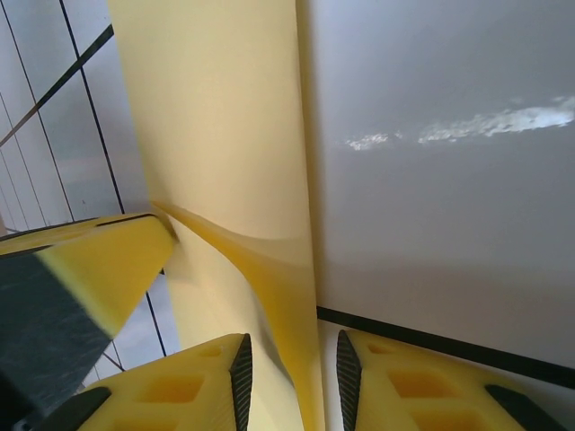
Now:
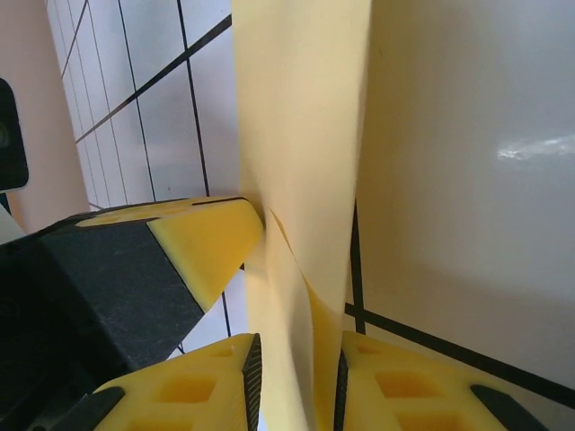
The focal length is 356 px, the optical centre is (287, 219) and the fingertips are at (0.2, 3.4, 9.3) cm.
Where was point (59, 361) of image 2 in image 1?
out of view
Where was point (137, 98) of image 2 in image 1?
[39, 111]
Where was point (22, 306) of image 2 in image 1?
out of view
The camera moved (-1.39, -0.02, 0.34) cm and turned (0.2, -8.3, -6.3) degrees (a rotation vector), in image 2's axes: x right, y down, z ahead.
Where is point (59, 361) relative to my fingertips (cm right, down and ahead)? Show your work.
Same point in image 1: out of view, so can't triangulate
Depth ≈ 11.7 cm
Right of the camera = (x - centre x) * depth / focal length = (59 - 287) * 11.7 / 356 = -7.5 cm
Down from the camera = (y - centre y) * depth / focal length = (361 - 219) * 11.7 / 356 = 4.7 cm
From the fingertips = (right, down, depth) - fingertips = (-7.5, 4.7, 11.7) - (0.2, 3.4, 9.3) = (-7.7, 1.3, 2.4) cm
Between the fingers? no
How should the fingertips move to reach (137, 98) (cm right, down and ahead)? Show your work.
Same point in image 1: (39, 111)
Lens distortion: small, but the shift is too small to rely on once the turn is undone
Depth ≈ 24.5 cm
Right of the camera = (x - centre x) * depth / focal length = (137 - 287) * 24.5 / 356 = -10.3 cm
Down from the camera = (y - centre y) * depth / focal length = (98 - 219) * 24.5 / 356 = -8.3 cm
From the fingertips = (right, down, depth) - fingertips = (-10.3, -8.3, 24.5) - (0.2, 3.4, 9.3) = (-10.5, -11.7, 15.2) cm
Between the fingers? no
